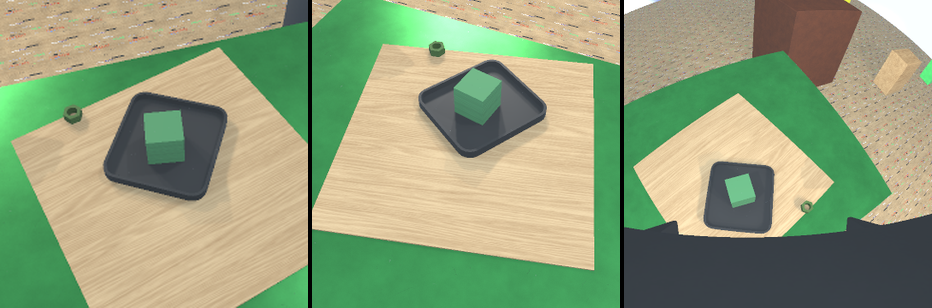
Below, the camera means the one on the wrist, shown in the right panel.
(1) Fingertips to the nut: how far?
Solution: Roughly 37.1 cm.
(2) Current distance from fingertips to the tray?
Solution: Roughly 34.7 cm.
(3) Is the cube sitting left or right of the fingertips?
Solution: Left.
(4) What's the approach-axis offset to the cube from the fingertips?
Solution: Roughly 30.3 cm.
